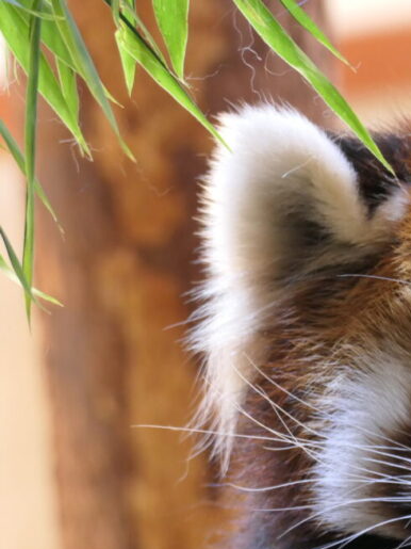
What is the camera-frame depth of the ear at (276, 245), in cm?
172.0
